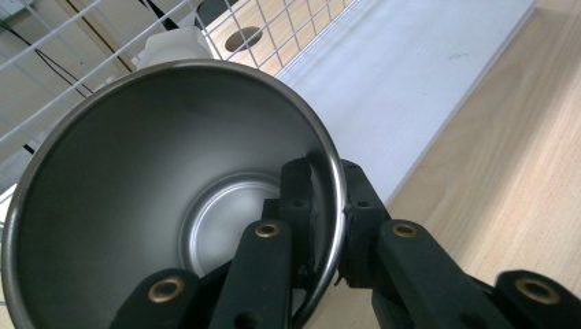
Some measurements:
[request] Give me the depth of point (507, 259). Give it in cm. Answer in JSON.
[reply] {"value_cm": 15.8}
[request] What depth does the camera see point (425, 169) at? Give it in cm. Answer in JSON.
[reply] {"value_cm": 19.9}
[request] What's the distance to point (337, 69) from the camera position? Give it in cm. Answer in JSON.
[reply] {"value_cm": 25.6}
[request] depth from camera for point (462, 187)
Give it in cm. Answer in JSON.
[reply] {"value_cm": 18.6}
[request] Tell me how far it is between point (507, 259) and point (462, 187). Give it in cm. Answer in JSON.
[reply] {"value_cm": 4.7}
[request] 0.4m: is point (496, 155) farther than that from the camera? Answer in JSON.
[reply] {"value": false}
